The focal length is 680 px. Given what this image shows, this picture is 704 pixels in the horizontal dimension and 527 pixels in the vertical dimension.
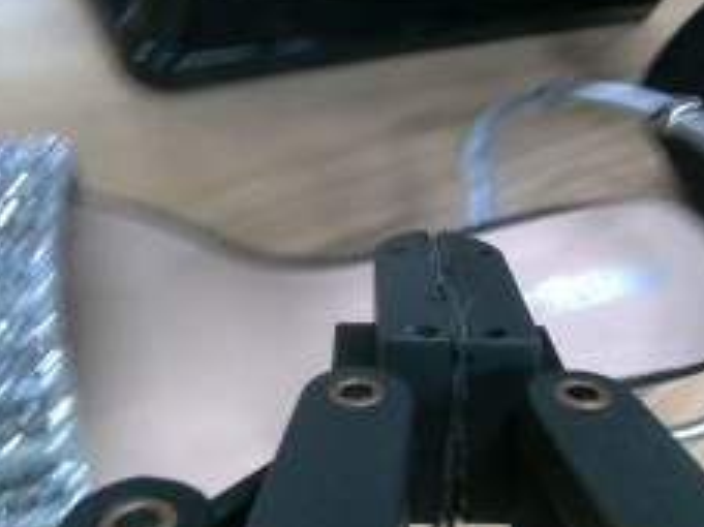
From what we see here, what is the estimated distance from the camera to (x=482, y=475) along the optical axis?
0.285 ft

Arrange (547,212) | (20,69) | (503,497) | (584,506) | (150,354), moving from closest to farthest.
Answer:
1. (584,506)
2. (503,497)
3. (150,354)
4. (20,69)
5. (547,212)

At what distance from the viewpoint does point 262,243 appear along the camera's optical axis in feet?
0.658

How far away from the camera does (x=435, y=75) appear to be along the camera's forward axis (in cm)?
26.3

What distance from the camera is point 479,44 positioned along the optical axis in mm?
281

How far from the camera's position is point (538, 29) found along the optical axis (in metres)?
0.295

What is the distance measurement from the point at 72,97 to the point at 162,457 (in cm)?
11.0

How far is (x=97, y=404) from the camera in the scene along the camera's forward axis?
0.521 ft

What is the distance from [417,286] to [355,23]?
17.2 centimetres

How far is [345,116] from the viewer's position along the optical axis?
237mm

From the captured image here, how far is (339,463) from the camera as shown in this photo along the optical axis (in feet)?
0.216

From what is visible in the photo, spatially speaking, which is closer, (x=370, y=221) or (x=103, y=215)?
(x=103, y=215)

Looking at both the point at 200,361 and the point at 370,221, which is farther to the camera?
the point at 370,221

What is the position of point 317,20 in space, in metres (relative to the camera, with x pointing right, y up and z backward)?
(-0.011, 0.085, -0.241)

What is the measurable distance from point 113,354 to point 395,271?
8.9cm

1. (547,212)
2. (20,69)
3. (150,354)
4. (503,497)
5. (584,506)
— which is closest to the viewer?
(584,506)

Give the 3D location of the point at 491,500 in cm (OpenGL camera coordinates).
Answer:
(1.9, -3.2, -8.7)

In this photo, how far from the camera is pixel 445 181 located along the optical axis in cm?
23.8

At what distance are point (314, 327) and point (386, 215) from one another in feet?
0.175

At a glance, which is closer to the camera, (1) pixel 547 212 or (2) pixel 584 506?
(2) pixel 584 506

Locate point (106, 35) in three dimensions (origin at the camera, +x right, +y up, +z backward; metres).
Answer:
(-0.076, 0.071, -0.217)

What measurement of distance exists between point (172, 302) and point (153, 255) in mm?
14

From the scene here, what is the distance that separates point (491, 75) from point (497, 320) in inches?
8.09
